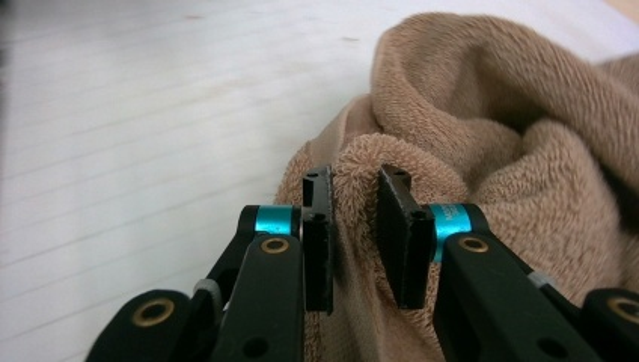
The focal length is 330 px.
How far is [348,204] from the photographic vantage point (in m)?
0.112

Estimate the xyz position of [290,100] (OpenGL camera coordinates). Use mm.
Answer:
(-21, 57, -234)

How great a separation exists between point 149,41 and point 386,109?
0.708ft

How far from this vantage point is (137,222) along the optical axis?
18.3 cm

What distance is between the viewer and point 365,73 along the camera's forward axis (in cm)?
25.0

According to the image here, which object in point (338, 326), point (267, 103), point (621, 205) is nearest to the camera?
point (338, 326)

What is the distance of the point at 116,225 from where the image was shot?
0.182 metres

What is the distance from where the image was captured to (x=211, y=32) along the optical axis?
0.273m

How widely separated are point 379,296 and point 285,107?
161 mm

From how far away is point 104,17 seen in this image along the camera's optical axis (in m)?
0.282

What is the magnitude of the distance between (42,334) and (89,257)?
3.8 cm

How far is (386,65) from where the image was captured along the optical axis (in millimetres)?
163

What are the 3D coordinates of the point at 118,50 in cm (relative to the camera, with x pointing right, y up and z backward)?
(-16.0, 10.4, -25.9)

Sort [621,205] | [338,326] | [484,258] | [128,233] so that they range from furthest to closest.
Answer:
[128,233] → [621,205] → [338,326] → [484,258]

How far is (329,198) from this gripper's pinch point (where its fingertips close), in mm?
25

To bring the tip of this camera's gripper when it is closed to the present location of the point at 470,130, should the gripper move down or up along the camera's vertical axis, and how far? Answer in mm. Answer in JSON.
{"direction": "up", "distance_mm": 32}

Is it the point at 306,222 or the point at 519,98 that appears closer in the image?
the point at 306,222

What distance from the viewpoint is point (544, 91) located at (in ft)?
0.473

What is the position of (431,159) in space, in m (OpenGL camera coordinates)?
(0.048, 0.009, -0.140)

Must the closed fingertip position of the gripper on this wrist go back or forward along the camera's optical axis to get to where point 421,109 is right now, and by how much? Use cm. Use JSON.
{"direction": "forward", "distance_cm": 4.8}

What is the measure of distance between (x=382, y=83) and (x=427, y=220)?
10.3cm

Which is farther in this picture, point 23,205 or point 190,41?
point 190,41

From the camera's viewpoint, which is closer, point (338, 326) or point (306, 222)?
point (306, 222)

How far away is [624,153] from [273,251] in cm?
14.5

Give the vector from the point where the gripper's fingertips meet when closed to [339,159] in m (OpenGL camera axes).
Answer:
(-0.001, 0.014, -0.007)

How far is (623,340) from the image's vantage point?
5.0cm

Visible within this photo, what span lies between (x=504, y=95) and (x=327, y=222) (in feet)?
0.446
